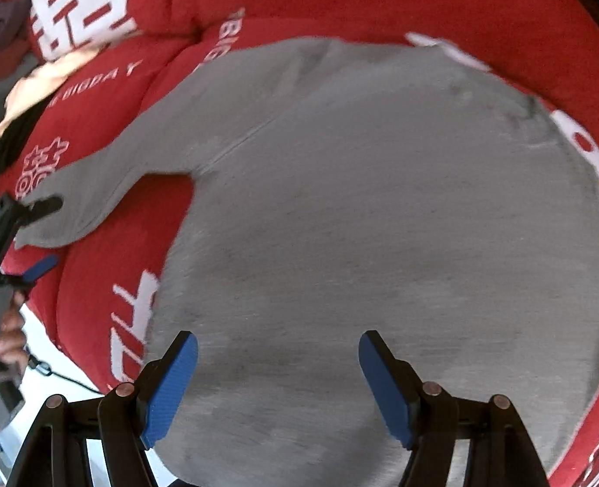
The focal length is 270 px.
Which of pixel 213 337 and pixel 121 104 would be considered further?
pixel 121 104

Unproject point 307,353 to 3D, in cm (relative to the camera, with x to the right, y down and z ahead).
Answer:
(0.5, 6.2, 14.1)

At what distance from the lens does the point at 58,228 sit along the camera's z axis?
21.4 cm

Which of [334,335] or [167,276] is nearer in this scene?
[334,335]

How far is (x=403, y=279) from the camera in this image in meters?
0.144

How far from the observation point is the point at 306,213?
0.528 ft

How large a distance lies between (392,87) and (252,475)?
1.025ft

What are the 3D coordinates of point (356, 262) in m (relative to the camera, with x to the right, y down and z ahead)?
(0.033, 0.010, 0.150)

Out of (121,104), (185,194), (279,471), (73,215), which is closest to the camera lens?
(279,471)

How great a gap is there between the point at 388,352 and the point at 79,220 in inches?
11.72

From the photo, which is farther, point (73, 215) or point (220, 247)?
point (73, 215)

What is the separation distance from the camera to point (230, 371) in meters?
0.147

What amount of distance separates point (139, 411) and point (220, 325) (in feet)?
0.313

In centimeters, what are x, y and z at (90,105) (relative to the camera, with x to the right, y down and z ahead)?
(-30.1, -21.6, 26.6)

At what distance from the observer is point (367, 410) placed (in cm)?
13.0

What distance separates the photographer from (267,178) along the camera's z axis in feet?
0.559

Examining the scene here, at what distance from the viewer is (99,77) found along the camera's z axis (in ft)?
0.925

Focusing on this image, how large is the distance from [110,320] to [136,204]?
0.102 m

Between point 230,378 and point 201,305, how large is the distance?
5.0cm

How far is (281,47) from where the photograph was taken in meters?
0.211

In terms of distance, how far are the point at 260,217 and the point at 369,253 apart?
0.227 feet

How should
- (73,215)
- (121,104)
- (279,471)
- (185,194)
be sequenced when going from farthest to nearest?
(121,104)
(73,215)
(185,194)
(279,471)

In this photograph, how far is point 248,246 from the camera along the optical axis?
15.9 cm
